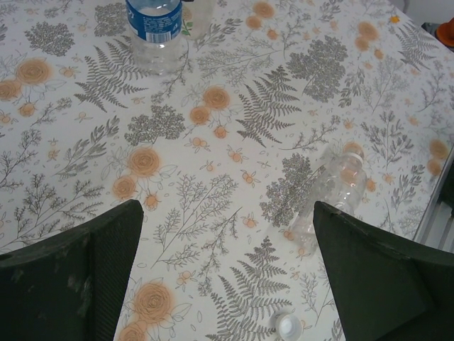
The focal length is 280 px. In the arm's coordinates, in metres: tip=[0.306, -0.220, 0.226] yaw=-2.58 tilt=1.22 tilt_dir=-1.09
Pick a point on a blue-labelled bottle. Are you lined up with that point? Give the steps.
Blue-labelled bottle: pixel (154, 21)
Where the gripper would land, going straight down: (192, 242)
Offset right in the picture ≈ -0.062 m
Offset up in the picture ≈ 0.233 m
Picture right, in the arm's axes = (cos(yaw), sin(yaw)) = (cos(-2.58), sin(-2.58)) = (-0.846, -0.533)
Picture up, in the arm's axes = (-sin(yaw), cos(yaw)) = (0.533, -0.846)
Move = offset right · picture right + offset up · picture up = -0.062 · (-0.846, -0.533) + 0.233 · (0.533, -0.846) = (0.177, -0.164) m
Target = tip + move = (0.306, -0.220) + (0.177, -0.164) = (0.483, -0.384) m
Length of the move = √(0.177² + (-0.164)²) = 0.241 m
Lined up (within 0.02 m)? 0.241 ≥ 0.02, so no
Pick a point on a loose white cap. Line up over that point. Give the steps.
Loose white cap: pixel (289, 327)
Where the gripper would land, going straight down: (192, 242)
Offset right in the picture ≈ 0.124 m
Offset up in the picture ≈ -0.100 m
Picture right, in the arm's axes = (cos(yaw), sin(yaw)) = (cos(-2.58), sin(-2.58)) = (-0.846, -0.533)
Picture up, in the arm's axes = (-sin(yaw), cos(yaw)) = (0.533, -0.846)
Move = offset right · picture right + offset up · picture up = 0.124 · (-0.846, -0.533) + (-0.100) · (0.533, -0.846) = (-0.158, 0.019) m
Target = tip + move = (0.306, -0.220) + (-0.158, 0.019) = (0.148, -0.201) m
Length of the move = √((-0.158)² + 0.019²) = 0.159 m
Already lined up (within 0.02 m)? 0.159 ≥ 0.02, so no
